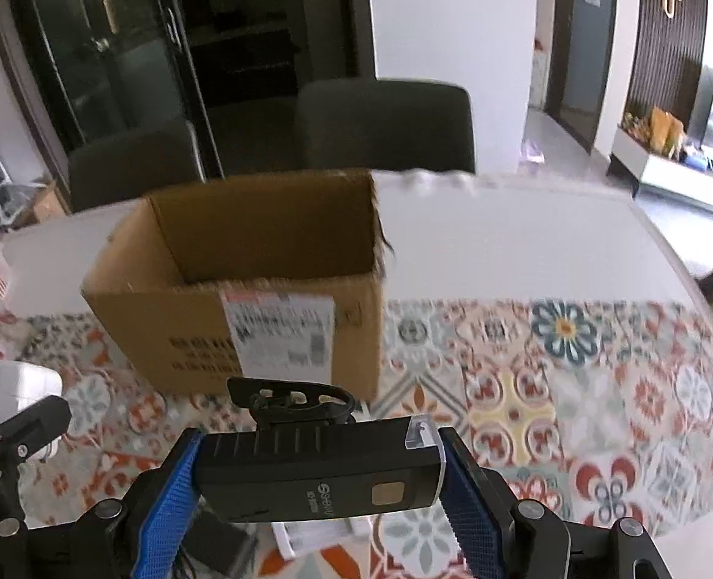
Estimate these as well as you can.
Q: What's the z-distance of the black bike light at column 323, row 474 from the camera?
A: Roughly 93 mm from the viewpoint.
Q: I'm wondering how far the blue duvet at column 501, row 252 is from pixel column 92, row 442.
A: No blue duvet in view, so I can't say.
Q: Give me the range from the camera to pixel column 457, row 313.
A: Somewhere near 410 mm.
